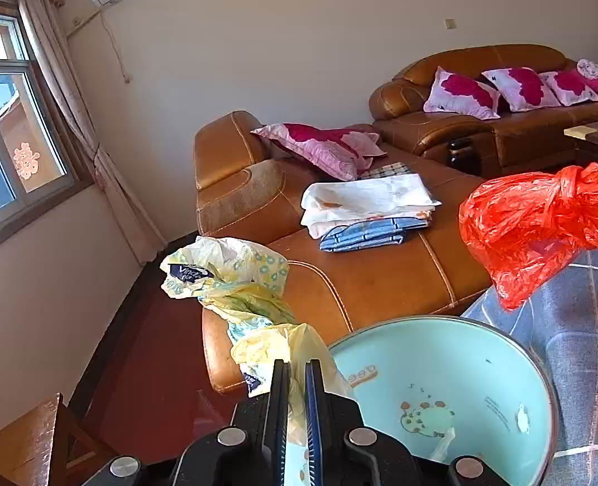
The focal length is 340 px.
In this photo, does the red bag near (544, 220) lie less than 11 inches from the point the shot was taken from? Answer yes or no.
yes
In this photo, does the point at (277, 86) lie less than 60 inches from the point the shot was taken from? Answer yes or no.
no
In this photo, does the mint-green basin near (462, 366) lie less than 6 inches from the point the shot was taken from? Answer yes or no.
no
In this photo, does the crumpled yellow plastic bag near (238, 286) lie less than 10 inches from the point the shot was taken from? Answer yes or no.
yes
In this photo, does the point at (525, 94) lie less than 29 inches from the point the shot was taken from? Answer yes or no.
no
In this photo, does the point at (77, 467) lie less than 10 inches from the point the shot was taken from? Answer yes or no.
no
